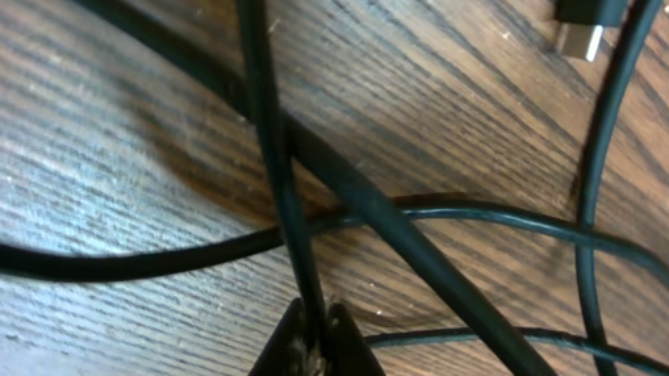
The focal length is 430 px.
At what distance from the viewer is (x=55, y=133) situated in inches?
3.26

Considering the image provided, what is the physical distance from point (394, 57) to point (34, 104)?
0.235 feet

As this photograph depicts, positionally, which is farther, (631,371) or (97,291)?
(631,371)

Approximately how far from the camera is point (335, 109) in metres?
0.091

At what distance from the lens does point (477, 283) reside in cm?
12.1

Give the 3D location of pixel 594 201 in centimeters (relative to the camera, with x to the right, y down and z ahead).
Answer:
(6.8, 0.4, 11.3)

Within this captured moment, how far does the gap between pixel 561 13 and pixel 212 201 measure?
0.085 m

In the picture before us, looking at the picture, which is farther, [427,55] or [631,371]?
[631,371]

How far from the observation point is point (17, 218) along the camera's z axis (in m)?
0.089

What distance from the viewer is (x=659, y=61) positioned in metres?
0.100

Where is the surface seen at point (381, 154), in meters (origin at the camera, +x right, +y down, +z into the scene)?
(0.011, -0.008, 0.098)

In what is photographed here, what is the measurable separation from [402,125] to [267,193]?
0.034 metres

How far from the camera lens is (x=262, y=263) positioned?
0.346 ft

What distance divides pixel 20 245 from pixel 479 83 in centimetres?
10.7

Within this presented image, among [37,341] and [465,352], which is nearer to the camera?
[37,341]

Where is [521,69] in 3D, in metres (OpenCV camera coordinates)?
(0.042, -0.027, 0.095)

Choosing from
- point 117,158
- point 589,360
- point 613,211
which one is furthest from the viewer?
point 589,360

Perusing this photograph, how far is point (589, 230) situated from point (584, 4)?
62 millimetres

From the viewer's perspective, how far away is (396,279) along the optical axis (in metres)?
0.115

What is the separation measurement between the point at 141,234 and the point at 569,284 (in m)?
0.120

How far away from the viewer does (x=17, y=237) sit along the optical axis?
0.299 ft

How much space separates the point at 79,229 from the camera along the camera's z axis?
0.305ft

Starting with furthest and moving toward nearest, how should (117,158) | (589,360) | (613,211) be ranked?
(589,360) → (613,211) → (117,158)
